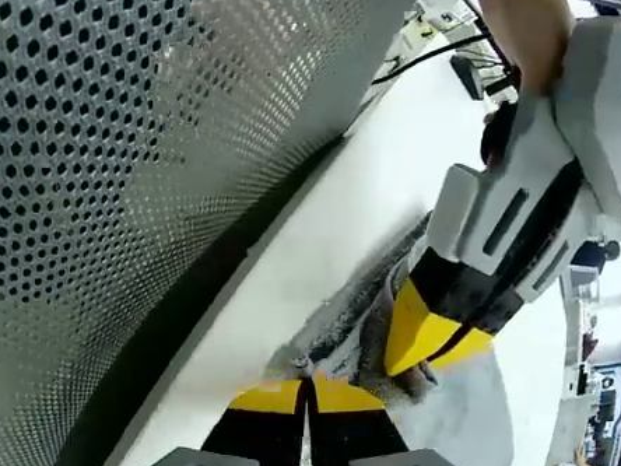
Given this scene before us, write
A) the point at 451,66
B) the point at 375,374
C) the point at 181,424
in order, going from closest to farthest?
the point at 181,424, the point at 375,374, the point at 451,66

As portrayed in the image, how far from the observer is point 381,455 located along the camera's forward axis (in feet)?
0.196

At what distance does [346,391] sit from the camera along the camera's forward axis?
0.096m

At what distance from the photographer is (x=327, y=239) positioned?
147 mm

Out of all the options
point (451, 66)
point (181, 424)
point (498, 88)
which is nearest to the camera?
point (181, 424)

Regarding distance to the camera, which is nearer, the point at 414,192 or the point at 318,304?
the point at 318,304

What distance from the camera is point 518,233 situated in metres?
0.100

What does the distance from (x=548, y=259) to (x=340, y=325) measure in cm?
11.2

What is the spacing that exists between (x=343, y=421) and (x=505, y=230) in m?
0.093

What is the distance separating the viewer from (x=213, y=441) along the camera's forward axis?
63 mm

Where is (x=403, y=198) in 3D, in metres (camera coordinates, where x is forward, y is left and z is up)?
(0.195, -0.064, 0.024)

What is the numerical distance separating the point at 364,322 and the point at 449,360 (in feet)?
0.174

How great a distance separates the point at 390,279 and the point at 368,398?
0.079m

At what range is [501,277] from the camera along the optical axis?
0.381 ft

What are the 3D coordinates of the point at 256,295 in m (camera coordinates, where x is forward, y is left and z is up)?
(0.118, 0.022, -0.026)

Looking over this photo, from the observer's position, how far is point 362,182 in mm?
174

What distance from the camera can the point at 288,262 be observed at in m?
0.131

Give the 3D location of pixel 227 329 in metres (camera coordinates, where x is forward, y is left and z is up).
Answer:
(0.107, 0.032, -0.037)

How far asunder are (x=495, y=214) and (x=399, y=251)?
0.084 metres

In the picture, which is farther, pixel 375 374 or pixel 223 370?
pixel 375 374

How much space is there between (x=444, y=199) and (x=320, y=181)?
6.6 centimetres

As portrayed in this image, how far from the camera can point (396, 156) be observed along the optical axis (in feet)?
0.673

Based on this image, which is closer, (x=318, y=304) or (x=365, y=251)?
(x=318, y=304)
